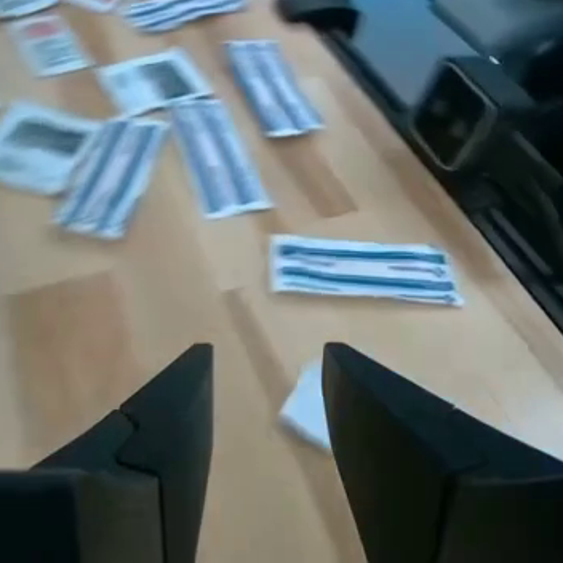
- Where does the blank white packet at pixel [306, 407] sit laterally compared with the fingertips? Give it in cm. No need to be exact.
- 2 centimetres to the right
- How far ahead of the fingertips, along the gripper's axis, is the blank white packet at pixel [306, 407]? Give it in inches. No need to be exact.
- 3 inches
